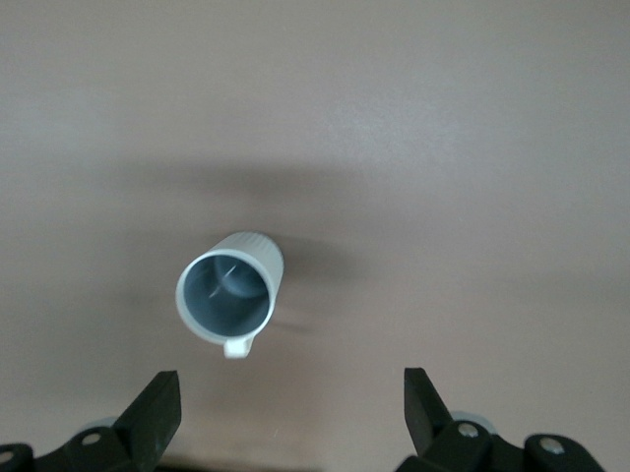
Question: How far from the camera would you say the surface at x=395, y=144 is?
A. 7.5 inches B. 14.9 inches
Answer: B

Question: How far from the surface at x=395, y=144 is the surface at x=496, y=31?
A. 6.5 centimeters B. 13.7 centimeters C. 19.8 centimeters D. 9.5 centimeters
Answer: B

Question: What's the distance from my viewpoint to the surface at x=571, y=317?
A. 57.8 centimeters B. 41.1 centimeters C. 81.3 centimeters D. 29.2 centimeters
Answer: B

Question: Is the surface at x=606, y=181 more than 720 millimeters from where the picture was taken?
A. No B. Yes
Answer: A

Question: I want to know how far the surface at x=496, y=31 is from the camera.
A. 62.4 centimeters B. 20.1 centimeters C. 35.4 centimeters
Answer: C

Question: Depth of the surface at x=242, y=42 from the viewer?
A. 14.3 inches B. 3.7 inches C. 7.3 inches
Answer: A

